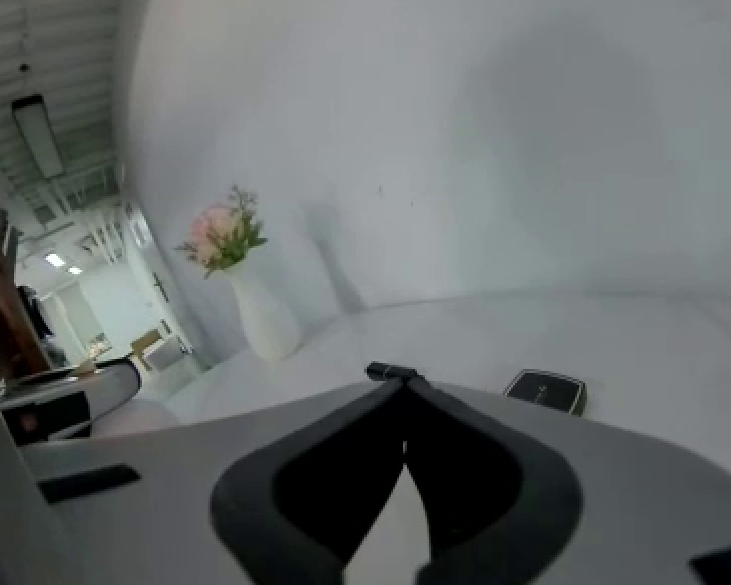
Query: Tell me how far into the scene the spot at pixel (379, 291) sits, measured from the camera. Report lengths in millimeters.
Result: About 626 mm.
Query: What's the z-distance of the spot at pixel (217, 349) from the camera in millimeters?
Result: About 2253 mm.
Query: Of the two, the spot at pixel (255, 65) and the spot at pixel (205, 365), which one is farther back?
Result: The spot at pixel (205, 365).
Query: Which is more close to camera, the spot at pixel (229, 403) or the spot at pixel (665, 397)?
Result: The spot at pixel (665, 397).
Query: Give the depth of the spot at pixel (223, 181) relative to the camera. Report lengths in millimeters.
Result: About 866 mm.
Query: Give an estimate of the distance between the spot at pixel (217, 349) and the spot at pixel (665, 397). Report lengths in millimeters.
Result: About 2502 mm.
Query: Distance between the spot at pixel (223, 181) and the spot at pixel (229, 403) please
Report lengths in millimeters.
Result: About 663 mm.
